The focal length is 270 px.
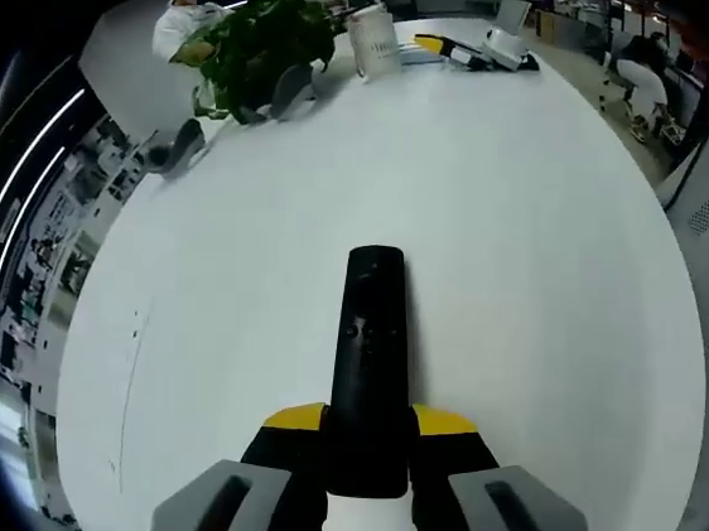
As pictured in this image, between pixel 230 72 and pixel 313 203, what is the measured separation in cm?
35.1

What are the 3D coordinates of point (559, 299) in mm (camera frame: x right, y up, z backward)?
(130, -21, -132)

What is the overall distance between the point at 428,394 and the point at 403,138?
24.8 cm

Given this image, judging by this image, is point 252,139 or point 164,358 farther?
point 252,139

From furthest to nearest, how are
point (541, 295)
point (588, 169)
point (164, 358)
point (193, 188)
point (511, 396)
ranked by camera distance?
point (193, 188) → point (164, 358) → point (588, 169) → point (541, 295) → point (511, 396)

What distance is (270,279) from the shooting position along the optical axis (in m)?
0.215

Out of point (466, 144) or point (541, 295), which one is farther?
point (466, 144)

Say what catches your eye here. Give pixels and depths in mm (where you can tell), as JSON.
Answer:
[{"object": "leafy green potted plant", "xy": [263, 43]}, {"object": "pale cylindrical container", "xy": [374, 39]}, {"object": "plastic remote control", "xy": [370, 365], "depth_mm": 109}, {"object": "white tabletop", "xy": [521, 226], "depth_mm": 167}]

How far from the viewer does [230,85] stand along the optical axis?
0.363 metres

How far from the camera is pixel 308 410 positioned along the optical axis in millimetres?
93

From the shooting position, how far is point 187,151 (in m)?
0.444

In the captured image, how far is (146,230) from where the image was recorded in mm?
390

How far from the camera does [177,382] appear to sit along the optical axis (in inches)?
7.57

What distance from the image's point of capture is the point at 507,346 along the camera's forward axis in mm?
132

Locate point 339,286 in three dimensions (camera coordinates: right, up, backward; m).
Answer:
(-0.010, -0.015, -0.190)

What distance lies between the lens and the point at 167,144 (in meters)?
0.457

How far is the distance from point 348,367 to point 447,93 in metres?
0.365

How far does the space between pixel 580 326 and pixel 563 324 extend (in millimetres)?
14
